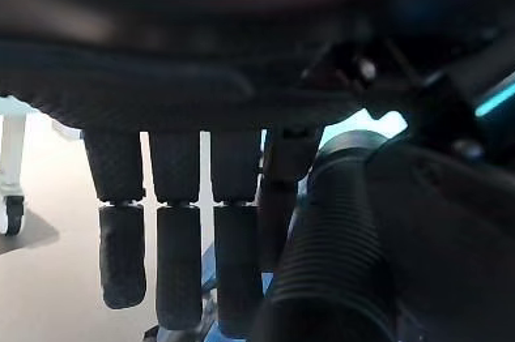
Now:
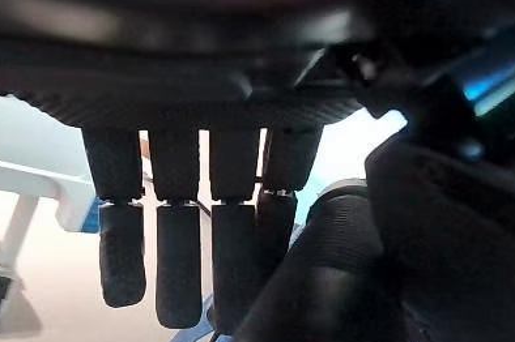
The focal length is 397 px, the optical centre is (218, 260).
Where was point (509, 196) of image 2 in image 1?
on the gripper
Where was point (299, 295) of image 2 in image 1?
on the gripper
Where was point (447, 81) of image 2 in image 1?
on the gripper
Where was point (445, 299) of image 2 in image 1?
on the gripper
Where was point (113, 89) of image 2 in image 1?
on the gripper
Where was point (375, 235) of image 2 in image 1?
on the gripper
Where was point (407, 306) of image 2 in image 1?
on the gripper
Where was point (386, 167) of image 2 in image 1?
on the gripper
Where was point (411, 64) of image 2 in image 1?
on the gripper
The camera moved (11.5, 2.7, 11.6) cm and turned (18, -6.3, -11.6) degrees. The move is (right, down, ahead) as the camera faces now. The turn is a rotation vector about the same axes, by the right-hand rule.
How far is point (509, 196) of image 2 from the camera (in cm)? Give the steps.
In image 1: it moves with the camera, so can't triangulate
Depth ≈ 5.0 cm
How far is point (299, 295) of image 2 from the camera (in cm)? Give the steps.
In image 1: it moves with the camera, so can't triangulate
Depth ≈ 6.3 cm
